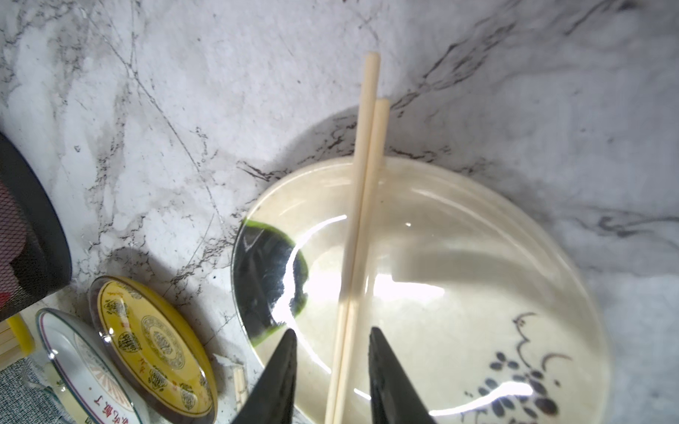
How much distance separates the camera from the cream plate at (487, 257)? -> 91 mm
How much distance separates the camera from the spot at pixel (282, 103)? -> 109 mm
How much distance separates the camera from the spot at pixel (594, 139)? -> 76 mm
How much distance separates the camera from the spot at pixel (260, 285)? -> 134 mm
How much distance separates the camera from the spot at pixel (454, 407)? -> 125 mm
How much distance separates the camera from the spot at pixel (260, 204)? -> 107 mm
